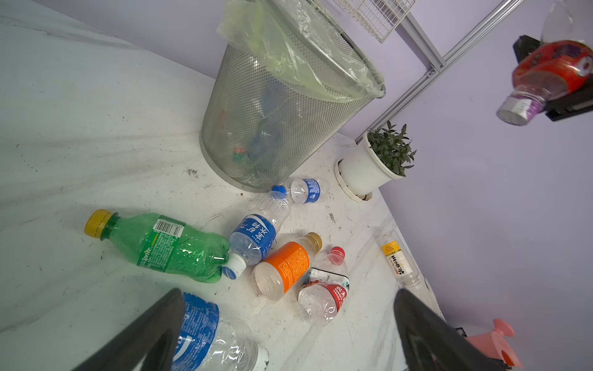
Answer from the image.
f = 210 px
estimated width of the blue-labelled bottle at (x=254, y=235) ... 5.9 cm.
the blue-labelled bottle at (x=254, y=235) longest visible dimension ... 16.4 cm.
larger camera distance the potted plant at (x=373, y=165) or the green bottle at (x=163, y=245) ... The potted plant.
